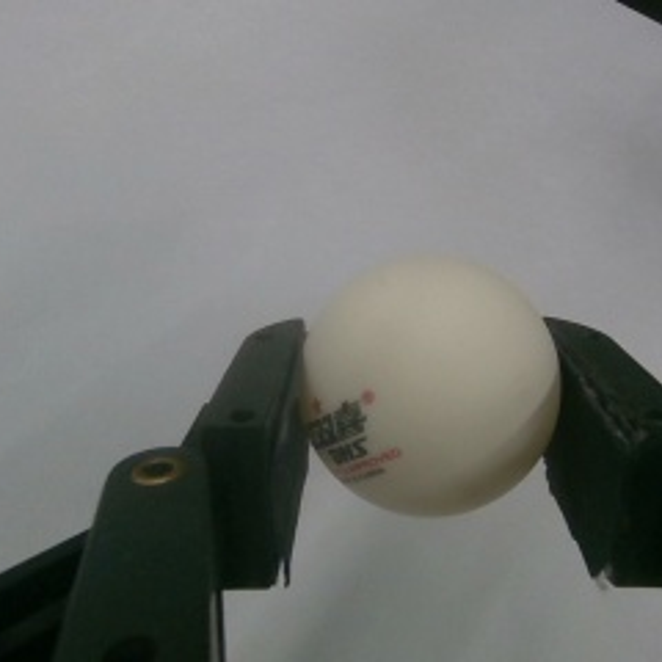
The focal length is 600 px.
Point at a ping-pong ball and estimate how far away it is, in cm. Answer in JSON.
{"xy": [431, 362], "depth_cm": 7.0}
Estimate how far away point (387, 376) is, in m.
0.071
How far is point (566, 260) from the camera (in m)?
0.260
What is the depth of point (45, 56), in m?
0.262
